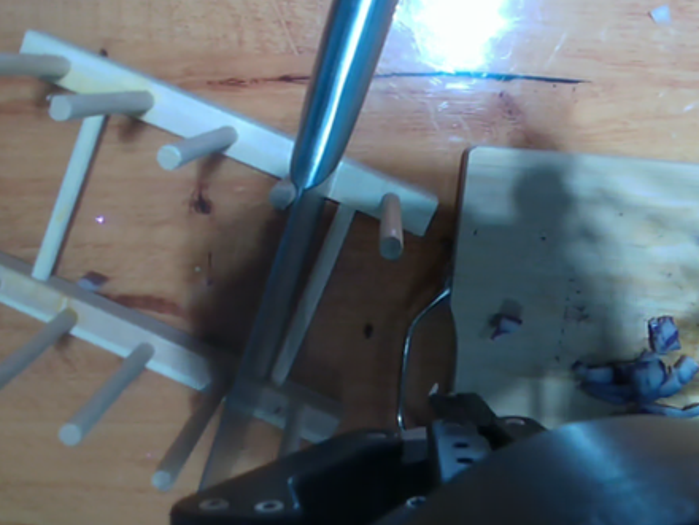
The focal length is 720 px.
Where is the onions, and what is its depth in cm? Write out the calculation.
Location: (642, 376)
Edge pixels: (611, 403), (693, 358)
Size in pixels = sqrt((693 - 611)**2 + (403 - 358)**2) = 94 px
Actual size ~ 4.4 cm
Distance = focal length * actual size / size in pixels = 720 * 4.4 / 94 = 33.7 cm
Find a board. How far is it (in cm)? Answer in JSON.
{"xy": [675, 258], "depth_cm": 34.1}
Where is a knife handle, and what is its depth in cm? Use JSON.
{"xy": [350, 51], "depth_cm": 24.9}
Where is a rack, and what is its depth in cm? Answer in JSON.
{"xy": [118, 322], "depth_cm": 36.6}
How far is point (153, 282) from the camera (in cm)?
38.0
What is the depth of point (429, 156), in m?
0.358
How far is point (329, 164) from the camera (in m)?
0.266
